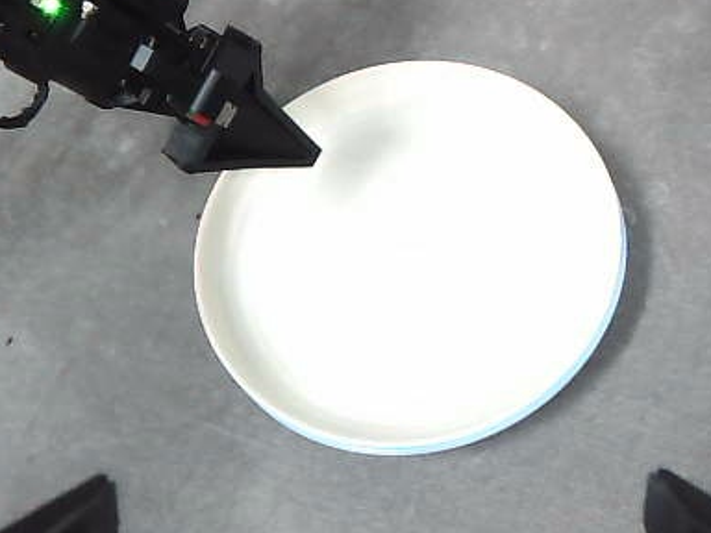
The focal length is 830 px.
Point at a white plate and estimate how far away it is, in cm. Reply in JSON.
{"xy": [400, 293], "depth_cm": 40.9}
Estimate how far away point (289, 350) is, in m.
0.403
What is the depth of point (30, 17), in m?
0.321
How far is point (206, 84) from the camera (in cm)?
35.1
